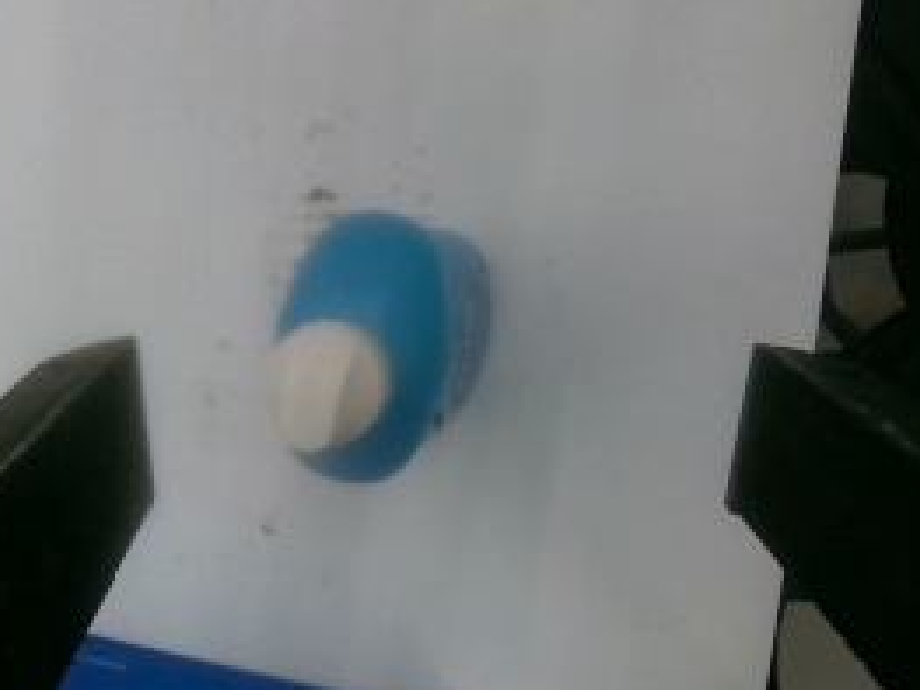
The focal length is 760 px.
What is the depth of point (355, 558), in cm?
40.6
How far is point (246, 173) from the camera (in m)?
0.398
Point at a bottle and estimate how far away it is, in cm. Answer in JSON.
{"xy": [393, 348], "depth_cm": 21.4}
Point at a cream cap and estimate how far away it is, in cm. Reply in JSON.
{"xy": [327, 387], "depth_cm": 19.3}
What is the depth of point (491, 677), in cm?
39.4
